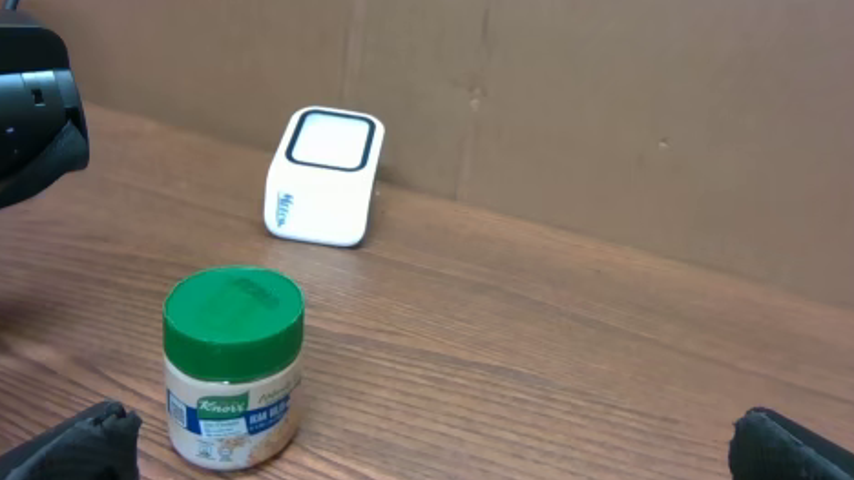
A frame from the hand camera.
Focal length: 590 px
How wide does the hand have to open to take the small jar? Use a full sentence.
The true width of the small jar is 2.3 inches.
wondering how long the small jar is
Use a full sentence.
The longest measurement of the small jar is around 3.9 inches.
